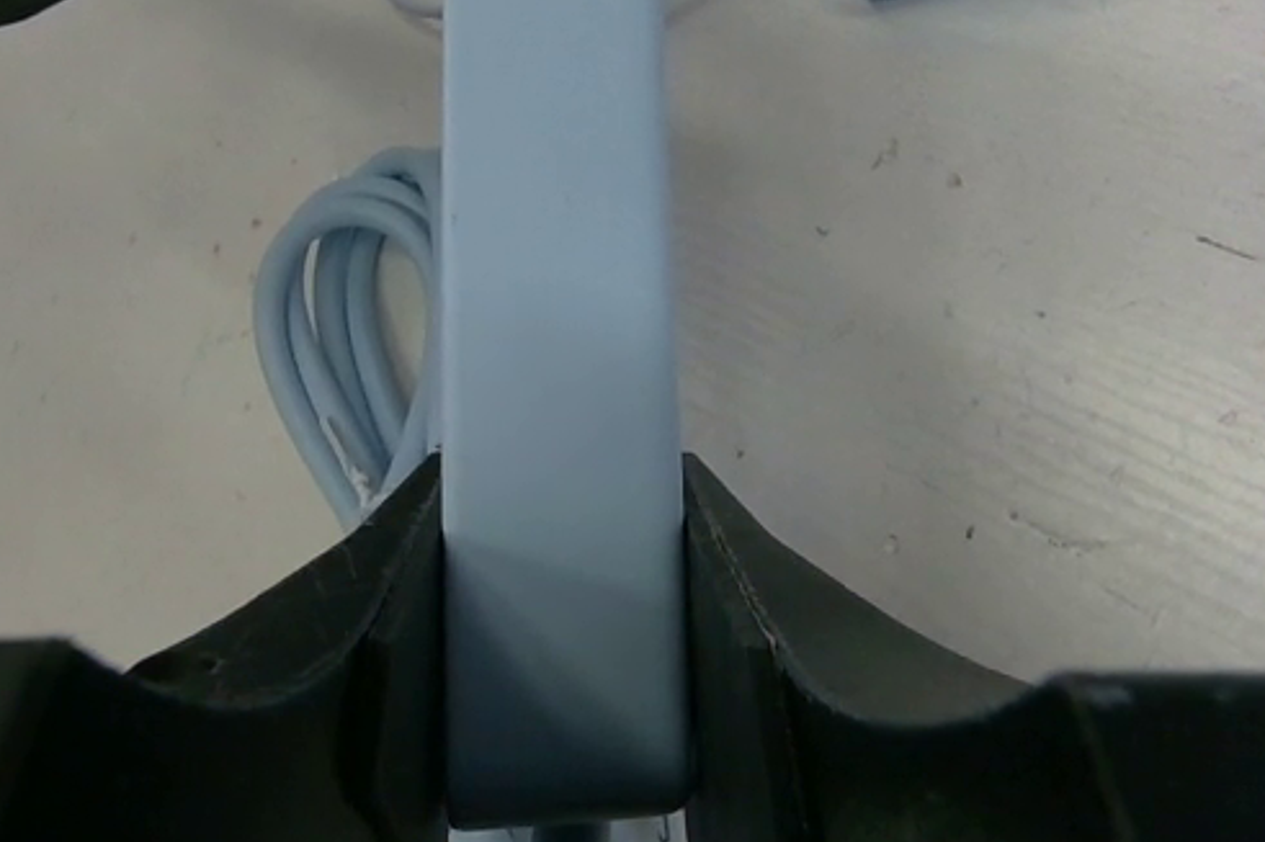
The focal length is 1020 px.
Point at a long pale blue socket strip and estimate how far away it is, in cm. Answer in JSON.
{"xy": [560, 359], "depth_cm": 11.4}
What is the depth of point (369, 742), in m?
0.080
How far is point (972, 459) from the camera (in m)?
0.185
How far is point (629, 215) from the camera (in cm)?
11.6
